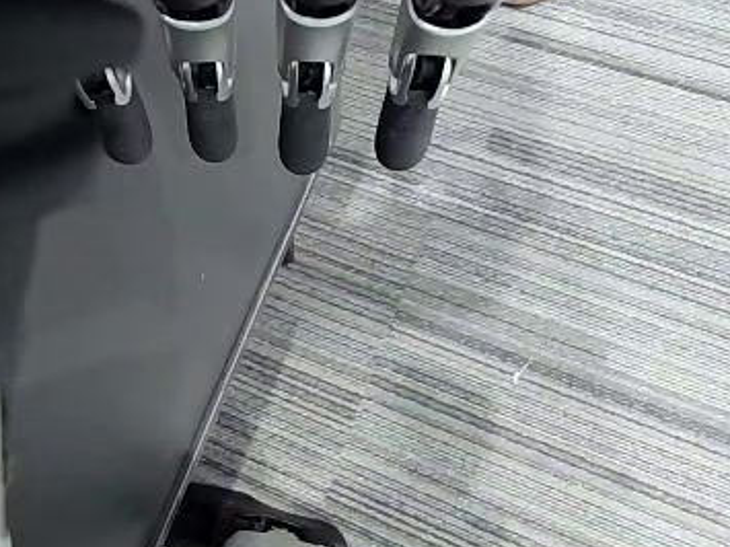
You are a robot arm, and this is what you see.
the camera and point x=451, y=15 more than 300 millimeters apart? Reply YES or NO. NO
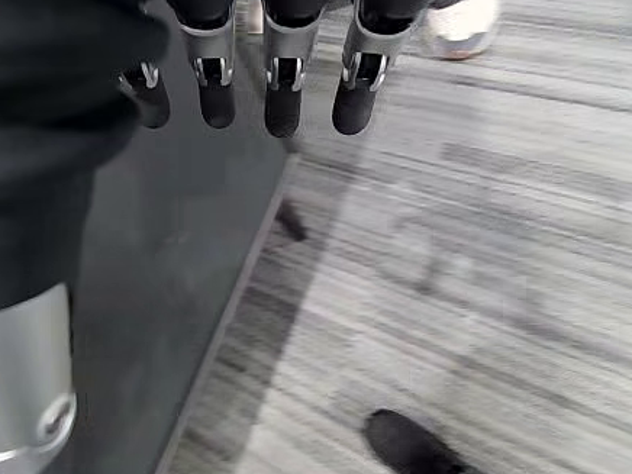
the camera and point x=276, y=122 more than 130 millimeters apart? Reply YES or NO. YES
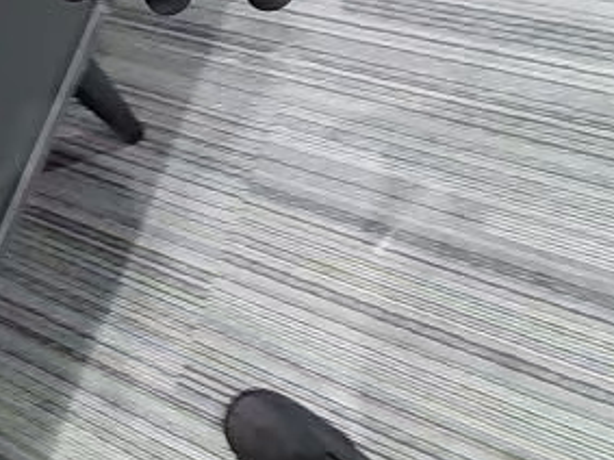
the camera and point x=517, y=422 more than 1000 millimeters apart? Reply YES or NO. NO
